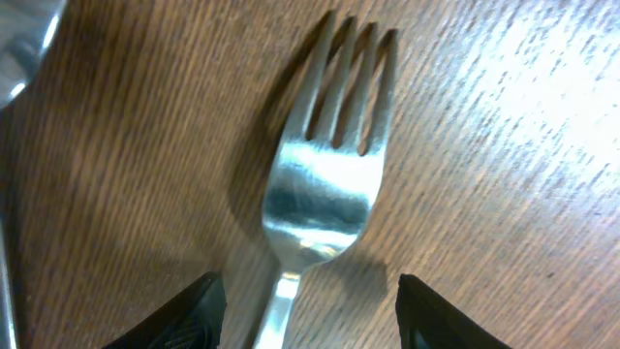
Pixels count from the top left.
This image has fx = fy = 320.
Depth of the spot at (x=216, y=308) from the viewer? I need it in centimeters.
8.9 cm

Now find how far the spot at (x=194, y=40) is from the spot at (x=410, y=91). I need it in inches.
2.3 in

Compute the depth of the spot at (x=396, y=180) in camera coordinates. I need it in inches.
3.7 in

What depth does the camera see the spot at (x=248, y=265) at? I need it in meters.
0.101 m

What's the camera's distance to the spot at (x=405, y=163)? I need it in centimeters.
9.2 cm

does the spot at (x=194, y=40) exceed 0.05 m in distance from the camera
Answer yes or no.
yes

